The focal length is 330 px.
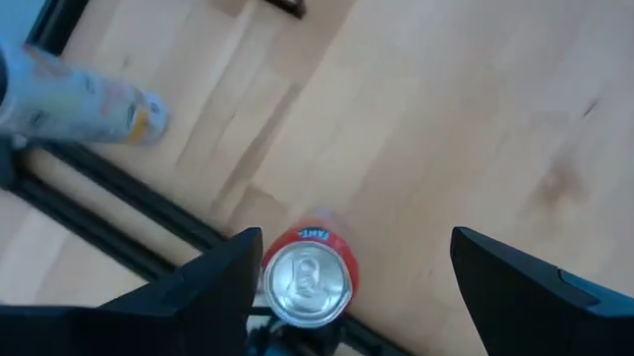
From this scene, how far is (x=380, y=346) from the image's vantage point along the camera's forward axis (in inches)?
12.11

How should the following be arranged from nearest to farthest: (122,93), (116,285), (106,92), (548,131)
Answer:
(106,92)
(122,93)
(548,131)
(116,285)

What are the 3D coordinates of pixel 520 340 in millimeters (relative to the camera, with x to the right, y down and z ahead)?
(45, 36, 71)

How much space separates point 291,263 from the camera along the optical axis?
8.13 inches

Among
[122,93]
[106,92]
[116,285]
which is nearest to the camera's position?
[106,92]

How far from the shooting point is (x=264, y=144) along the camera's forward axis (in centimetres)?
32.9

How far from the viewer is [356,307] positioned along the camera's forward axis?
0.33m

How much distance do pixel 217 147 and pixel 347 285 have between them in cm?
20.1

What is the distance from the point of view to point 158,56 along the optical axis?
13.23 inches

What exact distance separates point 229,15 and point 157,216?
21.1 centimetres

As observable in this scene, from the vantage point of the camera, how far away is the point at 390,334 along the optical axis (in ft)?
1.06

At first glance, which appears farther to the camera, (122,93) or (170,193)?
(170,193)

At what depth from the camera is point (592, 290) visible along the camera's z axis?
63 mm

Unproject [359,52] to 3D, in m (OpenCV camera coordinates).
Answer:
(0.041, -0.121, 0.317)

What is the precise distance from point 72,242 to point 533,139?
465 millimetres

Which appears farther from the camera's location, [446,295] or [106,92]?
[446,295]

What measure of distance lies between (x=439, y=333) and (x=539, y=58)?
27.8 cm

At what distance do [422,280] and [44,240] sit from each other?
15.30 inches

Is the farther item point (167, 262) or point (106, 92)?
point (167, 262)

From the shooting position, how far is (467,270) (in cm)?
9.2

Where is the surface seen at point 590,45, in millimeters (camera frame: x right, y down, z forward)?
(251, -122, 296)

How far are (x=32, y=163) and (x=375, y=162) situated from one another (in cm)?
35.7

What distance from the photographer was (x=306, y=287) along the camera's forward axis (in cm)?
20.6
